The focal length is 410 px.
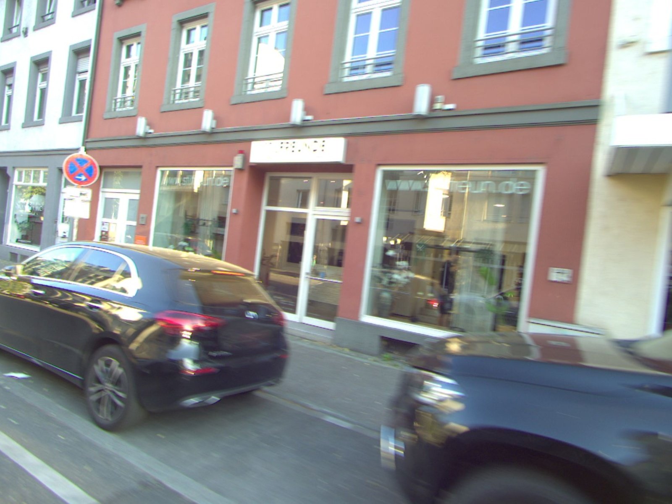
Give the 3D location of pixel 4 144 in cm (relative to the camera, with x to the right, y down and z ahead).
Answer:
(-1138, -354, 1381)

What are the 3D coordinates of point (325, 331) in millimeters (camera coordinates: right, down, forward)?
(-209, 1431, 7707)

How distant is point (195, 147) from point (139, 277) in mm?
6300

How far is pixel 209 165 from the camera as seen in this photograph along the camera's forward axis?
8.82m

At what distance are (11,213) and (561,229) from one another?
52.4 feet

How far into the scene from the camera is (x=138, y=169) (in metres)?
10.3

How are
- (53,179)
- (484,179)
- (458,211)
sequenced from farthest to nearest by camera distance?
(53,179) > (458,211) > (484,179)

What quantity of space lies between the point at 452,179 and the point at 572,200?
1.93m

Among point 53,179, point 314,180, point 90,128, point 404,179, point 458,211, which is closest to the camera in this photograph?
point 404,179

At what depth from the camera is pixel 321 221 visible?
8093 millimetres

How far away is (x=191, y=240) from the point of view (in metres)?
10.8

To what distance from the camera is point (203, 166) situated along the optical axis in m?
8.93

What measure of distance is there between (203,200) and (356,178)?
487 centimetres

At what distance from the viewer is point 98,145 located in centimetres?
1090

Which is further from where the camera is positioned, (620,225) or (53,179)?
(53,179)

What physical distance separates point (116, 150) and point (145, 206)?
1994 mm

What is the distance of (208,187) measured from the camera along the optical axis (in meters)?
9.81

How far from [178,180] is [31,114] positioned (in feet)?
23.0

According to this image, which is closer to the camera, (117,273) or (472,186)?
(117,273)

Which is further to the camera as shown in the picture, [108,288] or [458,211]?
[458,211]

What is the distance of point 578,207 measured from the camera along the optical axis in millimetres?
5509

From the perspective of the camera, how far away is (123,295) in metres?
4.16

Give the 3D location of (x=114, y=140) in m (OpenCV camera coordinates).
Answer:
(-5.71, -2.75, 10.48)
